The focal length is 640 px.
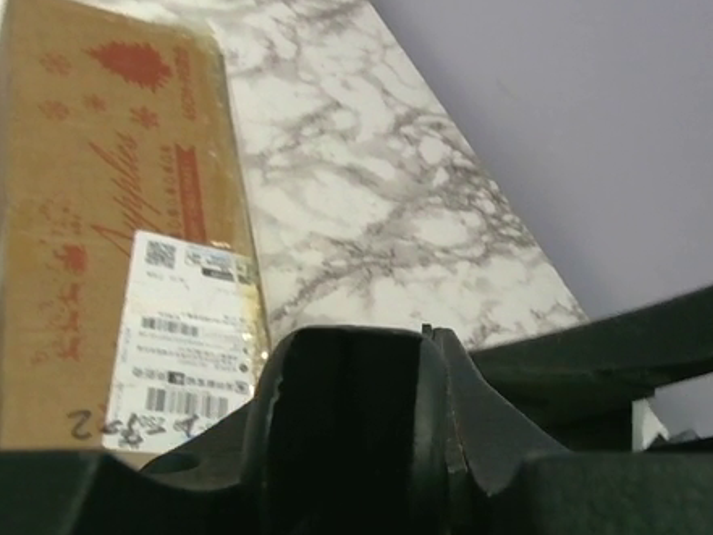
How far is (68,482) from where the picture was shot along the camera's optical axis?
0.113 ft

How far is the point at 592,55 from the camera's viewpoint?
0.709m

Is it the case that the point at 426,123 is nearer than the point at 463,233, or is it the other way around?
the point at 463,233

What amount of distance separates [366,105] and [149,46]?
339mm

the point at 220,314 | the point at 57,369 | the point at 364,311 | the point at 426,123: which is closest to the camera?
the point at 57,369

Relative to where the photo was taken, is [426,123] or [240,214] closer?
[240,214]

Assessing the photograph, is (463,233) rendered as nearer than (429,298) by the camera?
No

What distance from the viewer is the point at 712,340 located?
0.507 feet

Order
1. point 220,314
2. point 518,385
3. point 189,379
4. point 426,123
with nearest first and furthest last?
point 518,385, point 189,379, point 220,314, point 426,123

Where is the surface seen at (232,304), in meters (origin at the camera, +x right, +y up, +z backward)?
(-0.074, -0.022, -0.389)

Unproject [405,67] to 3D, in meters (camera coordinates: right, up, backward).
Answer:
(0.066, 0.270, -0.850)

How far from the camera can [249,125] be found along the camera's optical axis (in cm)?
65.2

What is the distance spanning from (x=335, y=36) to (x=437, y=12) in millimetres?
151

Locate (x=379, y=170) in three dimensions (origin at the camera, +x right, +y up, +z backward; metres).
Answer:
(0.026, 0.109, -0.714)

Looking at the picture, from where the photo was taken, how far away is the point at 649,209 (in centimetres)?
70.8

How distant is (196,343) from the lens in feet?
1.196

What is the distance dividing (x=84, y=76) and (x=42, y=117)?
0.047 m

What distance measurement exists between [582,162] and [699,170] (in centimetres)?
13.8

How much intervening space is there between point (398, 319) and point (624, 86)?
375 mm

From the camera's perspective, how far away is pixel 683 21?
631mm

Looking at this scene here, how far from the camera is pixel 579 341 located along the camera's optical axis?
0.181 metres

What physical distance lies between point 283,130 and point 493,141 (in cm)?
30.6

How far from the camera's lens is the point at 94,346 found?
1.101 ft
